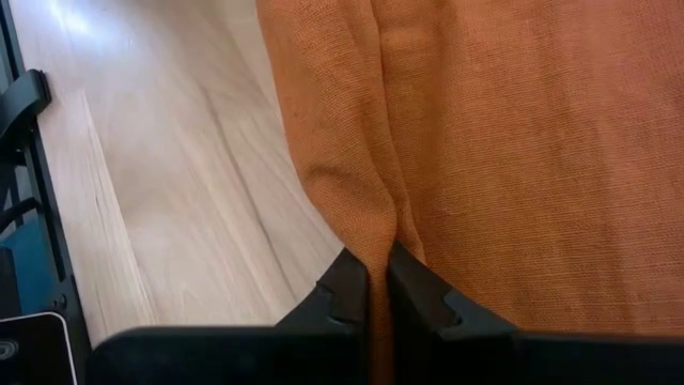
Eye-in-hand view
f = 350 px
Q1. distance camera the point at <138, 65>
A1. 168 millimeters

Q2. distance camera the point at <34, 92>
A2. 197 millimeters

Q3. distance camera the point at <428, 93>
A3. 116 millimeters

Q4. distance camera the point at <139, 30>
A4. 171 millimeters

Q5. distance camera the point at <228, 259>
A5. 131 millimeters

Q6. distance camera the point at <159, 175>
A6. 152 millimeters

